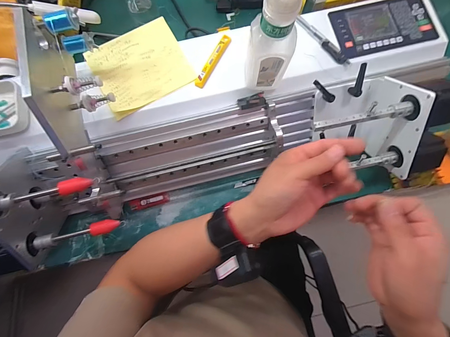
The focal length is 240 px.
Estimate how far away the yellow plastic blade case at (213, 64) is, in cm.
40.7
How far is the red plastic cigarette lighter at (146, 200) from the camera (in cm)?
49.3
